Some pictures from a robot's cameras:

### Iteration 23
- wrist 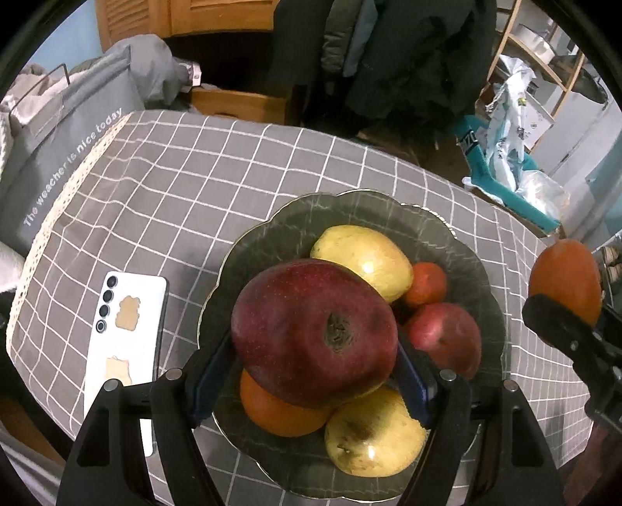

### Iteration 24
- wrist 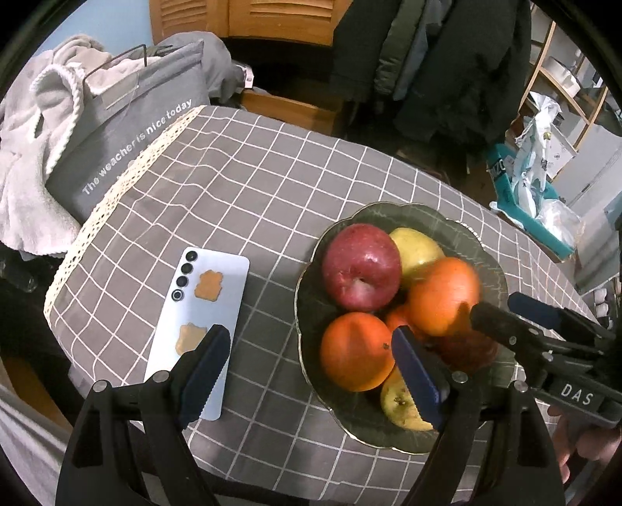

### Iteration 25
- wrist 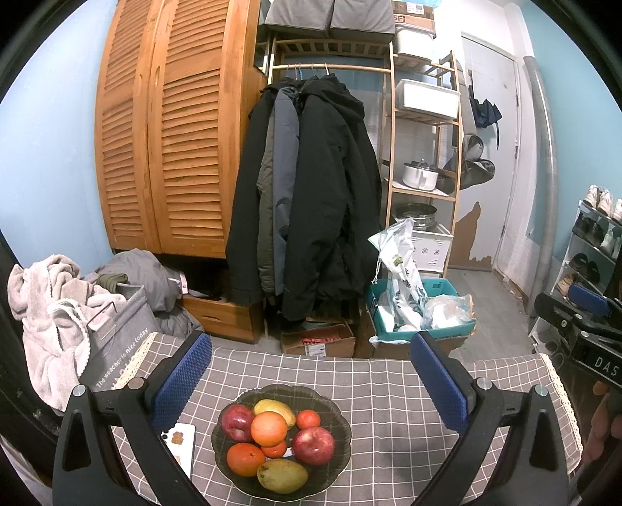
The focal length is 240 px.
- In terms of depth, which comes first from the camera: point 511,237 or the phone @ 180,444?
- the phone @ 180,444
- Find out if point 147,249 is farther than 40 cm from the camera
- yes
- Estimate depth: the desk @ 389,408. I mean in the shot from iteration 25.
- approx. 39.4 cm
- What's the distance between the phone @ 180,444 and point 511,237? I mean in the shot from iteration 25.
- approx. 233.2 cm
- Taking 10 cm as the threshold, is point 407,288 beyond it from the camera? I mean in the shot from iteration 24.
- yes
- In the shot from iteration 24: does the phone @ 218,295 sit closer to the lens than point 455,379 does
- no
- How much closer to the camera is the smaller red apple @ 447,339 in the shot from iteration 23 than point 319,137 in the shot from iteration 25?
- 45.5 cm
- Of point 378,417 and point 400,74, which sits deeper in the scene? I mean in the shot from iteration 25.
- point 400,74
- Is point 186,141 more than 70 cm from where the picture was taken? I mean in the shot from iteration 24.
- no
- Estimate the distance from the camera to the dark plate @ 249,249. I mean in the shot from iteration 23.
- approx. 17.3 cm
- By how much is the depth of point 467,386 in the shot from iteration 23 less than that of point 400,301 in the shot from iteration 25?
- 66.1 cm
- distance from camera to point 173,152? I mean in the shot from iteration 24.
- approx. 27.3 cm
